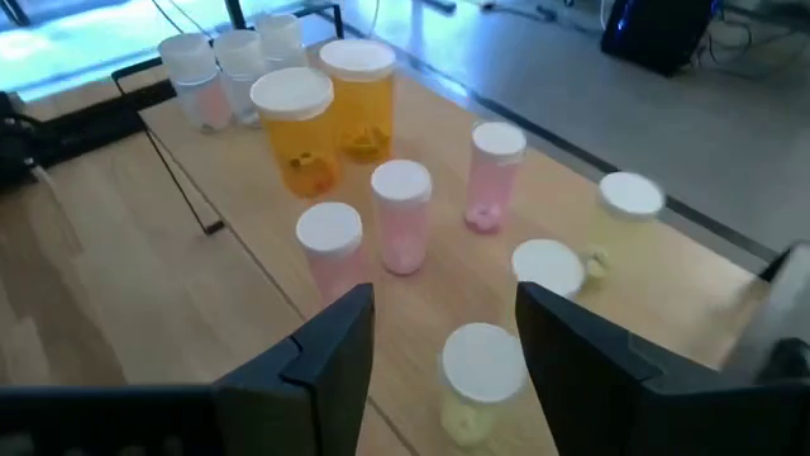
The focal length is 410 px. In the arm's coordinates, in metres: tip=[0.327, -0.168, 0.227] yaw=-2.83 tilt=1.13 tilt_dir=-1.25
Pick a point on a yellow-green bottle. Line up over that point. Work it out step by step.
Yellow-green bottle: at (481, 373)
Where the gripper would land: (448, 352)
Error right in the picture: about 0.010 m
Error up in the picture: about -0.006 m
Picture right, in the arm's axes = (cos(yaw), sin(yaw)) = (cos(-2.83), sin(-2.83)) = (-0.952, -0.307)
Picture up, in the arm's axes = (-sin(yaw), cos(yaw)) = (0.307, -0.952)
Move = error right * picture right + error up * picture up = 0.010 * (-0.952, -0.307) + (-0.006) * (0.307, -0.952) = (-0.011, 0.003) m
Goal = tip + move = (0.327, -0.168) + (-0.011, 0.003) = (0.316, -0.165) m
Distance to move = sqrt((-0.011)^2 + 0.003^2) = 0.011 m
Lined up before the move (within 0.02 m)? 0.011 < 0.02, so yes
